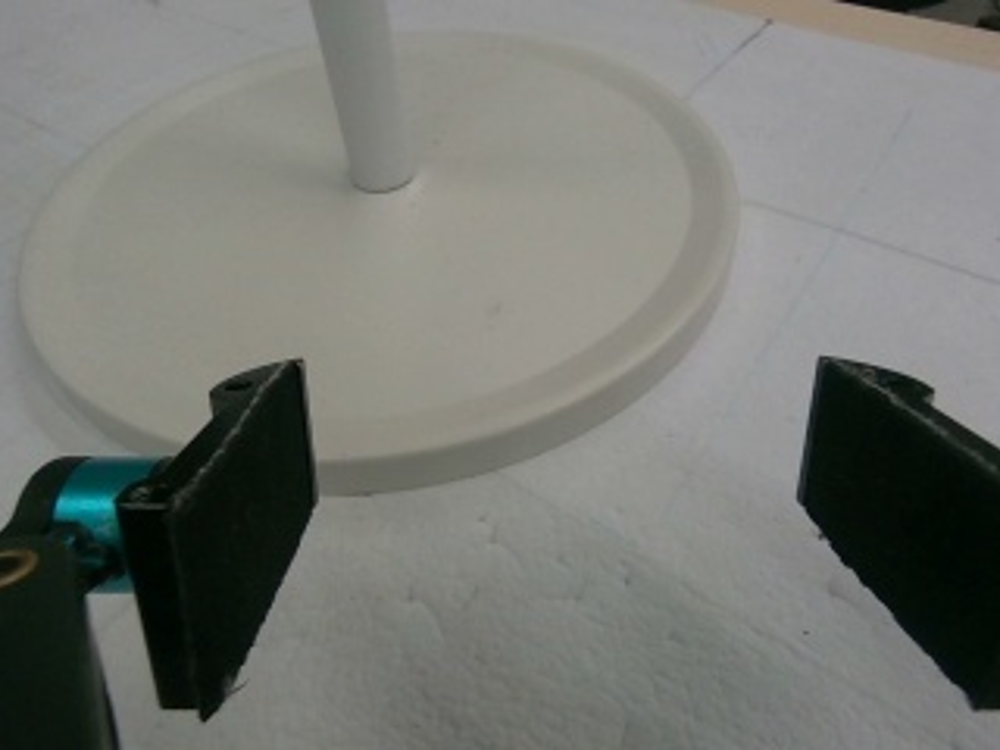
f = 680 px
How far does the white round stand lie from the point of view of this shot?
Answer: 183 mm or so.
